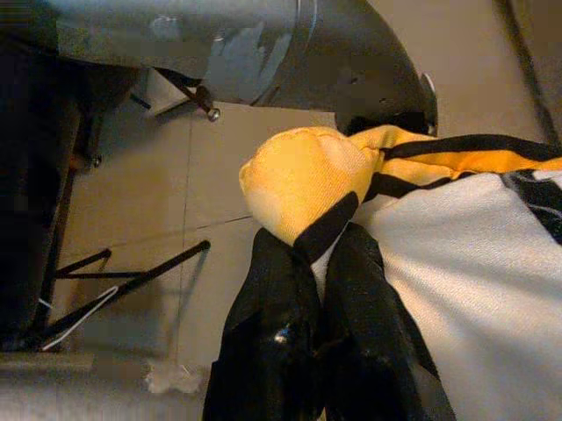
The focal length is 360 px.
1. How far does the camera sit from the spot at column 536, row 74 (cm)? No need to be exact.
approx. 60 centimeters
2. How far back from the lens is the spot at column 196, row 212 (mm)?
approx. 978 millimeters
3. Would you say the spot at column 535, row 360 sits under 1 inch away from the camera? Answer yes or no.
no
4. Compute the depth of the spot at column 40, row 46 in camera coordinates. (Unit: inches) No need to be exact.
approx. 6 inches
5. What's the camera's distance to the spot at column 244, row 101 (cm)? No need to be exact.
approx. 24 centimeters
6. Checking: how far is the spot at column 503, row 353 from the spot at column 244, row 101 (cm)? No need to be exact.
approx. 20 centimeters
